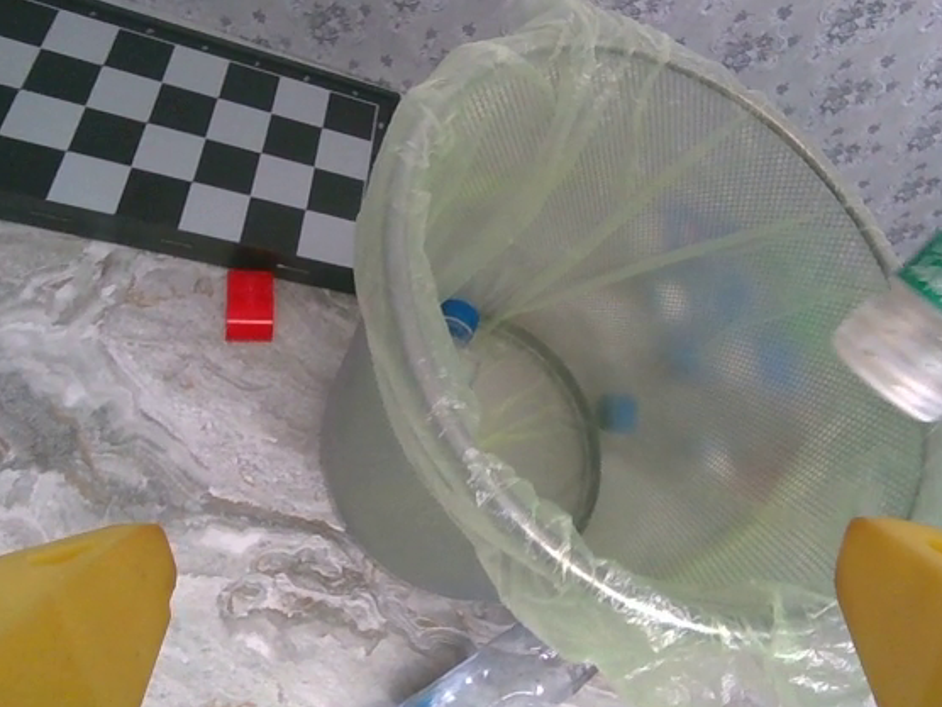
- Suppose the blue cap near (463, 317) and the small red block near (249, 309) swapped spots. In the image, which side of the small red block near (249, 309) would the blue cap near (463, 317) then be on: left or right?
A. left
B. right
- A. left
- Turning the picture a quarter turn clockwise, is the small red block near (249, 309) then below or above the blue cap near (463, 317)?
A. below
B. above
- B. above
